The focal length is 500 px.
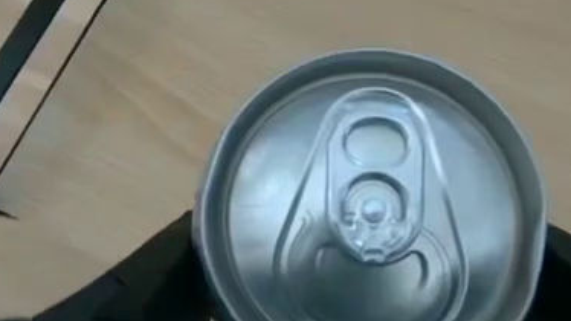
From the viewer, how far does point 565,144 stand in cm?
19.9

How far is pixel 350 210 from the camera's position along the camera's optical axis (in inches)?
3.19

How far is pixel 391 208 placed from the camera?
8.2 centimetres

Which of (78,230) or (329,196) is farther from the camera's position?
(78,230)

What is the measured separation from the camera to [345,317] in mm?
79

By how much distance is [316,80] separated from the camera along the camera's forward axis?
91 mm

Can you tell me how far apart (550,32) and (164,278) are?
0.673 ft

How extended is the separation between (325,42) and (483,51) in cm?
6.8

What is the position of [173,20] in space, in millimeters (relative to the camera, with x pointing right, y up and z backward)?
(-49, 62, -222)

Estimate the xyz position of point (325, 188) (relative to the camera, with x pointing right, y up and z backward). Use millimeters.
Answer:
(7, -5, -83)

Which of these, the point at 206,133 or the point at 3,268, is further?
the point at 3,268

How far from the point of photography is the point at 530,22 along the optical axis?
0.21 metres

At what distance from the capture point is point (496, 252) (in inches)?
3.20

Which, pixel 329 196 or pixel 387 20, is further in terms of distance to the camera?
pixel 387 20

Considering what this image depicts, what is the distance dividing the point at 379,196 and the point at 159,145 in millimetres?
144

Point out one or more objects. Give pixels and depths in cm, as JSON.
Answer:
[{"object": "lid", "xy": [370, 214], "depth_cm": 8.0}]

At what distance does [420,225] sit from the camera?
8.1cm

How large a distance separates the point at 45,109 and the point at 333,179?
0.17 meters
